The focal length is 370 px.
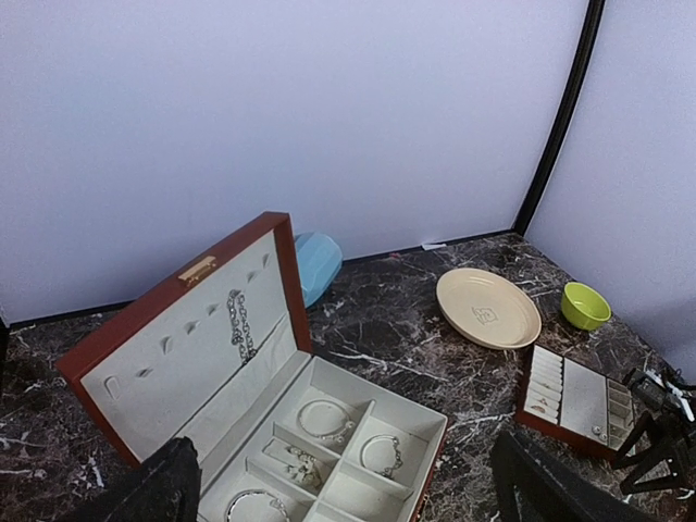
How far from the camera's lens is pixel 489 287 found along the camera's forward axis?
2.174 feet

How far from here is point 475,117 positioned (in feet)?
2.17

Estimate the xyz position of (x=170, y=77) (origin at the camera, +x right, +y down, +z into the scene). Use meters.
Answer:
(-0.203, -0.222, 0.380)

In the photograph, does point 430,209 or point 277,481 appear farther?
point 430,209

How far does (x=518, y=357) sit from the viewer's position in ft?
1.78

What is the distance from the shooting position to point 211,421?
29.5cm

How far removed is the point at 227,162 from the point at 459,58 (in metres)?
0.43

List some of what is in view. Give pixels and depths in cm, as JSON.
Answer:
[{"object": "open red-brown box", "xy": [143, 338], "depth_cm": 22.2}, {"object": "cream slotted tray", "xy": [576, 397], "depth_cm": 45.3}]

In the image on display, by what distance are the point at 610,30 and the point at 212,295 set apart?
995mm

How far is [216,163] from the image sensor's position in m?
0.48

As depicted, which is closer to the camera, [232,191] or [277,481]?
[277,481]

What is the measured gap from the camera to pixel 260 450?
0.35 metres

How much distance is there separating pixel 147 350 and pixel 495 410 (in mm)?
435

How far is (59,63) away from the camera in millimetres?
297

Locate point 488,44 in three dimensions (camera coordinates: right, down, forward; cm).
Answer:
(27.5, -40.0, 56.6)

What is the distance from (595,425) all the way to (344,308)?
0.43m

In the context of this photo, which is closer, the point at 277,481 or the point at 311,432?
the point at 277,481

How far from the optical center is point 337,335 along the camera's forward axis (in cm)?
52.7
